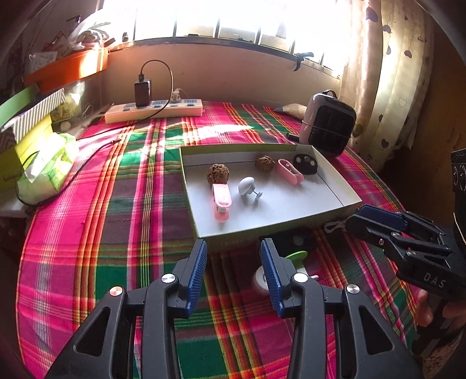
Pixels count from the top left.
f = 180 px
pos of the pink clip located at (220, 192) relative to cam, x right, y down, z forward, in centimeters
[-1.3, -0.6, 19.8]
